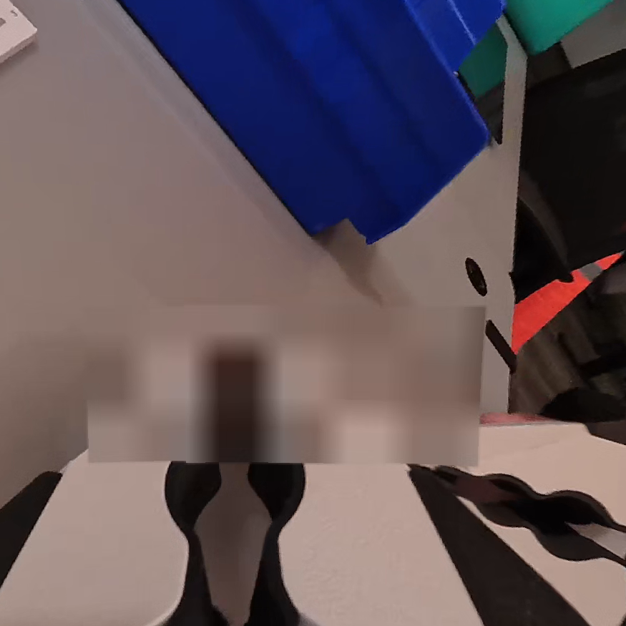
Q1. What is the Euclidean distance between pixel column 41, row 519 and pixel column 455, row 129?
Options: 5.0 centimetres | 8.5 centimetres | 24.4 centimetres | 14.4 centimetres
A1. 24.4 centimetres

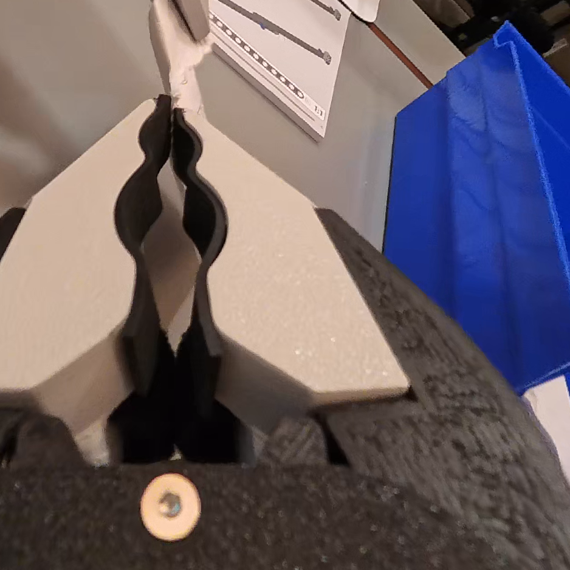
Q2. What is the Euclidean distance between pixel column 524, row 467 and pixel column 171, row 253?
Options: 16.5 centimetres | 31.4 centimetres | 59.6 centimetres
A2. 16.5 centimetres

